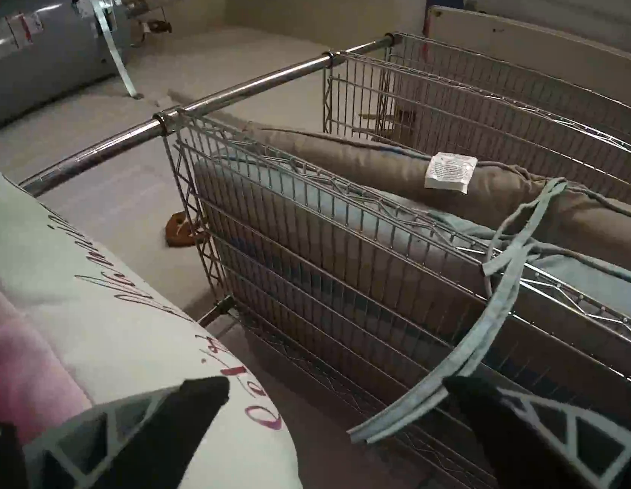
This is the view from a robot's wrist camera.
- Who's closer to the camera, the surface at (445,342) or the surface at (256,205)?
= surface at (445,342)
- What distance is the surface at (533,391) from the camera at (meters)?
= 0.37
- Between the surface at (17,143) and the surface at (177,88), what's closest to the camera?
= surface at (17,143)
- Is the surface at (310,10) less than 1 m away from where the picture was taken? Answer yes or no.
= no
- Depth reading at the surface at (274,105) (meters)?
= 1.79
- Taking depth into account, what's the distance between the surface at (533,391) and the surface at (445,342) (meters)?
= 0.11
